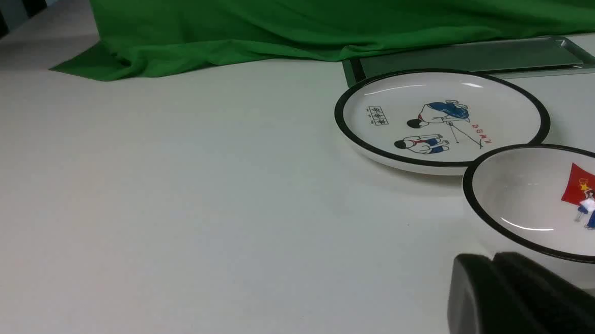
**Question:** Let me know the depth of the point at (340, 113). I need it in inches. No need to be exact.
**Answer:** Around 17 in.

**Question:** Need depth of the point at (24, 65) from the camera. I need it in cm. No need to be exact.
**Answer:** About 68 cm from the camera.

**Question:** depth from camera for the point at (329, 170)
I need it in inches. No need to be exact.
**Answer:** Approximately 16 in.

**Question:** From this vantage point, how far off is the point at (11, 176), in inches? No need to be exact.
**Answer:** 17 in or so.

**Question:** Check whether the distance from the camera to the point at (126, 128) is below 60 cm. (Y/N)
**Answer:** Y

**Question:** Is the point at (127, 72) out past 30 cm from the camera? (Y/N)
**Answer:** Y

